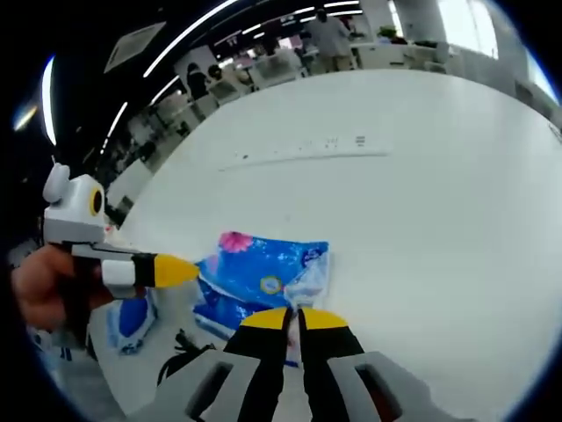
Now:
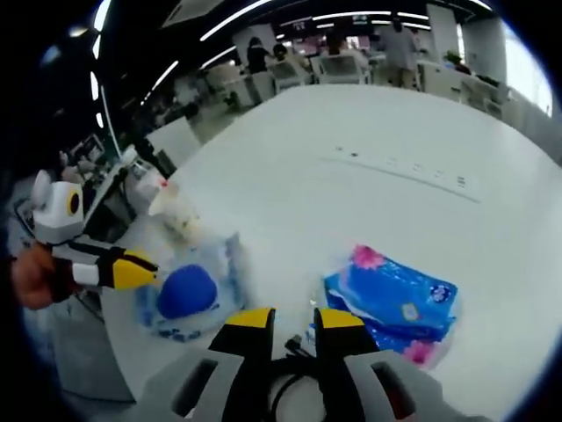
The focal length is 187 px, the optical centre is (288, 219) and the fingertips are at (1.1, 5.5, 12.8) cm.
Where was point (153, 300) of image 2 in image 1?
[117, 324]
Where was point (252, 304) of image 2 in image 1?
[162, 311]
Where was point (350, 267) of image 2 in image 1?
[222, 253]
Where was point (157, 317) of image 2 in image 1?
[120, 338]
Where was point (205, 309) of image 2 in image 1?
[143, 322]
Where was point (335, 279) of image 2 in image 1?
[202, 265]
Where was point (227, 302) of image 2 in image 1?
[152, 312]
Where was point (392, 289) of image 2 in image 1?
[256, 265]
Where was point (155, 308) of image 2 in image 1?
[119, 330]
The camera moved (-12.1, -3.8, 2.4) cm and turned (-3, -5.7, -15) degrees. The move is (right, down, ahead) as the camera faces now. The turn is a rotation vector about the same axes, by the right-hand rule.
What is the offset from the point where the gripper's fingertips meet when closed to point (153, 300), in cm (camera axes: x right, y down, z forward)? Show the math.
Same point in image 1: (117, 324)
Lens distortion: too large to triangulate
Depth ≈ 21.6 cm
Right of the camera ≈ -21.3 cm
Down from the camera ≈ 12.6 cm
From the fingertips = (right, down, depth) - fingertips = (-21.3, 12.6, 21.6) - (1.1, 5.5, 12.8) = (-22.4, 7.1, 8.8) cm
Would the fingertips close on that exact spot? no
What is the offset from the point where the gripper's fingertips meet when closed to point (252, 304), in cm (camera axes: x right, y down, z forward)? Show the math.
Same point in image 1: (162, 311)
Lens distortion: too large to triangulate
Depth ≈ 19.4 cm
Right of the camera ≈ -4.1 cm
Down from the camera ≈ 9.6 cm
From the fingertips = (right, down, depth) - fingertips = (-4.1, 9.6, 19.4) - (1.1, 5.5, 12.8) = (-5.2, 4.1, 6.6) cm
Would the fingertips close on that exact spot? no
